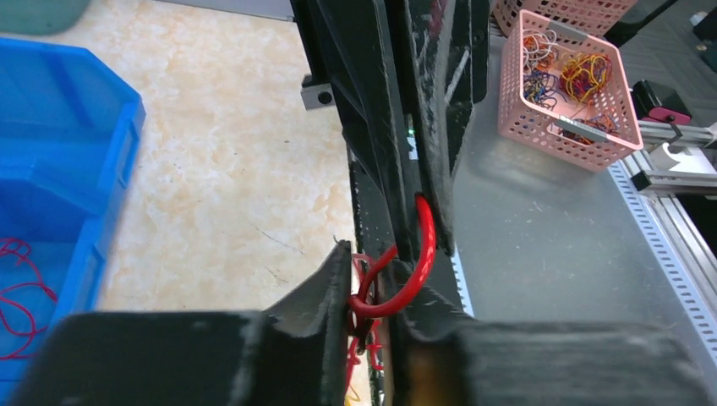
To fit around the pink basket at (531, 124), the fingers should spread 243 millimetres.
The real-world distance between the pink basket at (531, 124) and the blue bin at (70, 107) is approximately 624 millimetres.
From the lens, the blue bin at (70, 107) is about 413 millimetres away.
The distance from the camera to the pink basket at (531, 124) is 578 millimetres.
